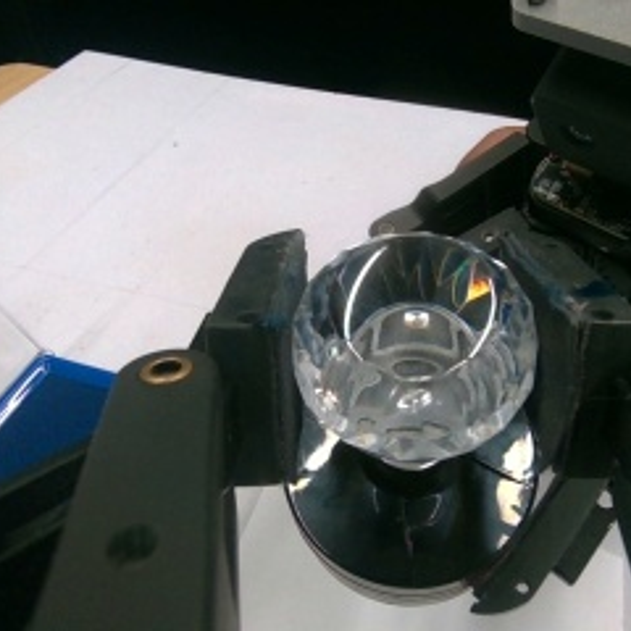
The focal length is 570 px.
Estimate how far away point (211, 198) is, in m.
0.39
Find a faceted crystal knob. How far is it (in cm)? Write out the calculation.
Location: (414, 327)
Edge pixels: (414, 235), (414, 466)
Span in pixels = 466 − 235 = 231 px
True span ≈ 4.1 cm
Distance from the camera = focal length × true span ÷ span in pixels = 570 × 4.1 ÷ 231 = 10.1 cm
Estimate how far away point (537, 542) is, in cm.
11.8
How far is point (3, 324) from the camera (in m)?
0.30
